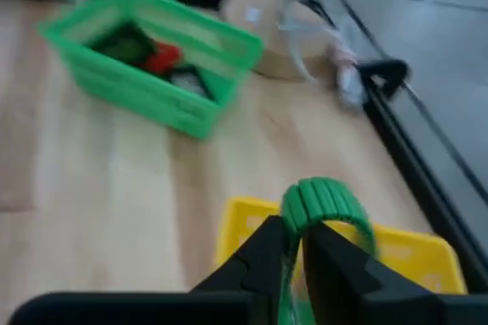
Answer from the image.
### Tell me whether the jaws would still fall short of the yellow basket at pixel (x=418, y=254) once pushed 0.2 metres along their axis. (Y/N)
N

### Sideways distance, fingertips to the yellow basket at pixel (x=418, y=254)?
9.7 centimetres to the right

